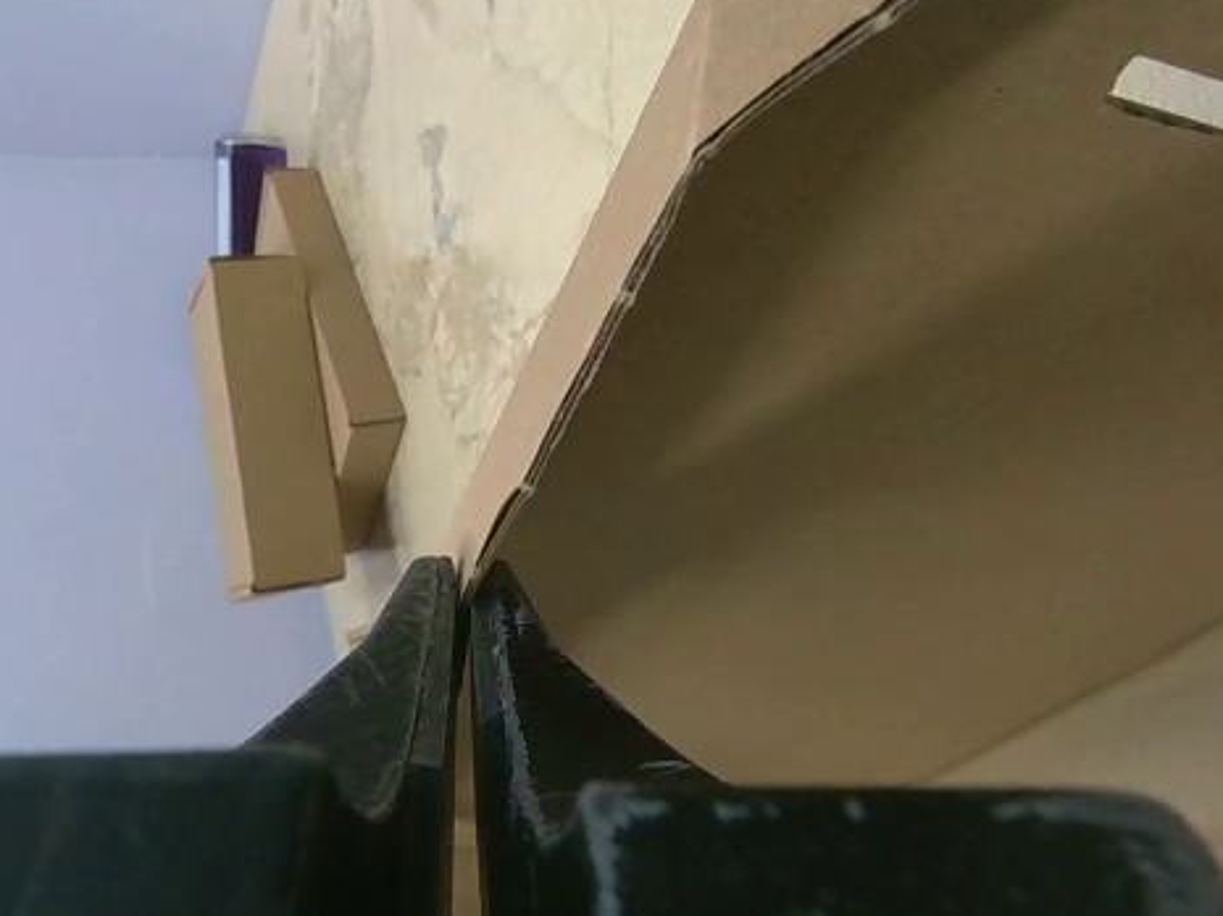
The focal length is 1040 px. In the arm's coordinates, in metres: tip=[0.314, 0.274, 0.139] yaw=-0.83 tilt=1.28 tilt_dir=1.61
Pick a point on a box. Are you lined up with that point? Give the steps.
Box: pixel (253, 346)
Going straight down, the gripper lands at: (1081, 506)
Gap right in the image ≈ -0.425 m
Gap up in the image ≈ -0.008 m (measured in the arm's xy plane; from this camera angle, the point appears above the landing spot)
Image right, in the arm's axes = (cos(yaw), sin(yaw)) = (cos(-0.83), sin(-0.83)) = (0.675, -0.738)
Image up, in the arm's axes = (-sin(yaw), cos(yaw)) = (0.738, 0.675)
Move = gap right × image right + gap up × image up = -0.425 × (0.675, -0.738) + (-0.008) × (0.738, 0.675) = (-0.293, 0.308) m
New position = tip + move = (0.314, 0.274) + (-0.293, 0.308) = (0.021, 0.582) m
Length of the move = √((-0.293)² + 0.308²) = 0.425 m
Lined up (within 0.02 m)? 0.425 ≥ 0.02, so no
